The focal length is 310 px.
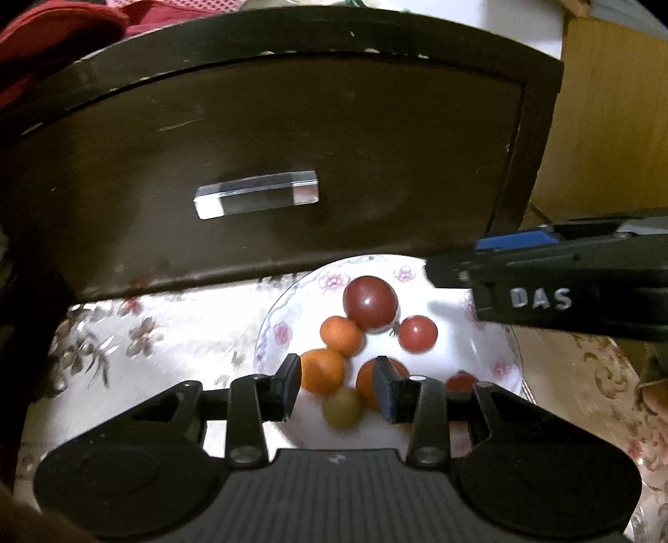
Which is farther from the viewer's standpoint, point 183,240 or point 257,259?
point 257,259

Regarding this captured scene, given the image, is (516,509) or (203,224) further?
(203,224)

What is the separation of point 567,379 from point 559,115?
75.2cm

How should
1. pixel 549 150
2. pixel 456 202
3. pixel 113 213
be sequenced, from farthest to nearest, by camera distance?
pixel 549 150 > pixel 456 202 > pixel 113 213

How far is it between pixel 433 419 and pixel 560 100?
89.6cm

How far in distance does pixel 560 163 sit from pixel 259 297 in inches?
32.13

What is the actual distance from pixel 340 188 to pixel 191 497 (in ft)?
0.756

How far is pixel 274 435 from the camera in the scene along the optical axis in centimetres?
18.8

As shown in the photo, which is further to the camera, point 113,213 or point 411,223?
point 411,223

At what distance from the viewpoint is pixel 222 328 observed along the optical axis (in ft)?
0.806

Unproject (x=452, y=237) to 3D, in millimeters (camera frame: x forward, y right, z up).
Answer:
(296, 118, 53)

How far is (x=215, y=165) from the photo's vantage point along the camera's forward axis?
0.665 feet

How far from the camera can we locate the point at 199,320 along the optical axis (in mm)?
250

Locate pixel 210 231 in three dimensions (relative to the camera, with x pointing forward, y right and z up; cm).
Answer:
(24.0, -10.4, 4.8)

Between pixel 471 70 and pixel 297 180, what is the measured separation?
6.45 inches

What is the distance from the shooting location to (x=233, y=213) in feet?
0.710

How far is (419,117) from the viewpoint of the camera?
0.672 ft

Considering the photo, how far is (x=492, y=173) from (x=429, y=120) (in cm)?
8.8

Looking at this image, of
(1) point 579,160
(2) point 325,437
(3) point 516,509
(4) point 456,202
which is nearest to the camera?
(3) point 516,509

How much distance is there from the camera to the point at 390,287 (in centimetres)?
22.5

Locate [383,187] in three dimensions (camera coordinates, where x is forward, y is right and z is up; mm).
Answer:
(245, 39, 84)

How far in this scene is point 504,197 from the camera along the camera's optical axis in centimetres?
26.9

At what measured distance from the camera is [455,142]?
22.3 centimetres
